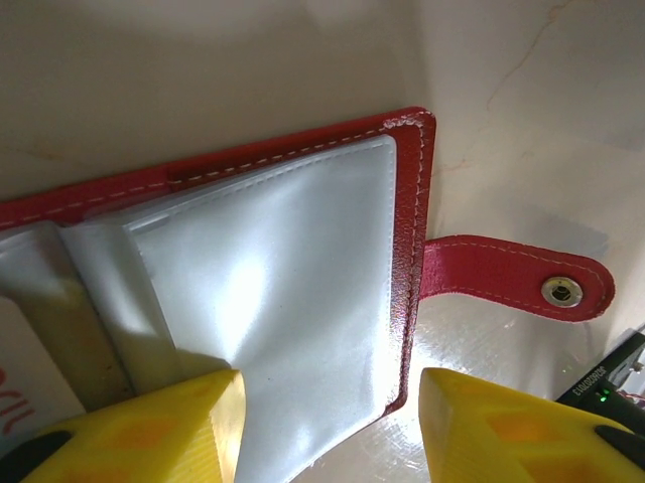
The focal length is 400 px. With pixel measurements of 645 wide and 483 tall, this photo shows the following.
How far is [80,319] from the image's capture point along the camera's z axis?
0.216 feet

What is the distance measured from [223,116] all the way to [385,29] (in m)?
0.037

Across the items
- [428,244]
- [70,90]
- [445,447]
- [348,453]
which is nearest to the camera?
[70,90]

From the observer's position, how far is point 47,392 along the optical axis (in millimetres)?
67

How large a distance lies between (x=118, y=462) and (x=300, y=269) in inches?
1.80

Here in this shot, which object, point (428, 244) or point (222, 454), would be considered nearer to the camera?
point (222, 454)

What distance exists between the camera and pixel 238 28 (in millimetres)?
62

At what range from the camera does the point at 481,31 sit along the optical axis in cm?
9.1

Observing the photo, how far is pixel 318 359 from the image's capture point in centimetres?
10.1

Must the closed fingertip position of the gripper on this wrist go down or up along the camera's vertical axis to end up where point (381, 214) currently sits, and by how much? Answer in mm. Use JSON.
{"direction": "up", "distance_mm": 41}

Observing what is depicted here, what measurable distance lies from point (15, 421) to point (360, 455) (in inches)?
4.84

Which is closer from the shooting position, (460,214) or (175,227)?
(175,227)

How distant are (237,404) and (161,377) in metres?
0.019

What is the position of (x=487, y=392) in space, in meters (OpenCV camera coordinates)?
(0.031, 0.029, 0.075)

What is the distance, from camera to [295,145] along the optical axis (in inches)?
2.94

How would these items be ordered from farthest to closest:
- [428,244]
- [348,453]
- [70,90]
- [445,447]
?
[348,453]
[428,244]
[445,447]
[70,90]

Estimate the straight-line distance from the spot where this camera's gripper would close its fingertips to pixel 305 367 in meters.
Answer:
0.009

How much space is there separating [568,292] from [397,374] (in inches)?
2.27

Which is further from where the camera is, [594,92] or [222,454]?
[594,92]

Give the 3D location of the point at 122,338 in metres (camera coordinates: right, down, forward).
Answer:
(-0.036, 0.017, 0.070)

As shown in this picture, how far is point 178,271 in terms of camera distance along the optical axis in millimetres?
69

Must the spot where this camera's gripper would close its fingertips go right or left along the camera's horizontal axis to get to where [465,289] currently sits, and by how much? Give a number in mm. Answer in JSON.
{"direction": "right", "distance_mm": 42}

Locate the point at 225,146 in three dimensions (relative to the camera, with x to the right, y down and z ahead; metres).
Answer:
(-0.017, -0.017, 0.069)

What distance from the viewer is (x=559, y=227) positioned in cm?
16.3

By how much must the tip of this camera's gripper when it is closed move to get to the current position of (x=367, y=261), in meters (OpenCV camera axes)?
(0.009, -0.030, 0.002)

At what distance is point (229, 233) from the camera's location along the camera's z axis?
0.071 metres

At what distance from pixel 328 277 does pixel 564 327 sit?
202 millimetres
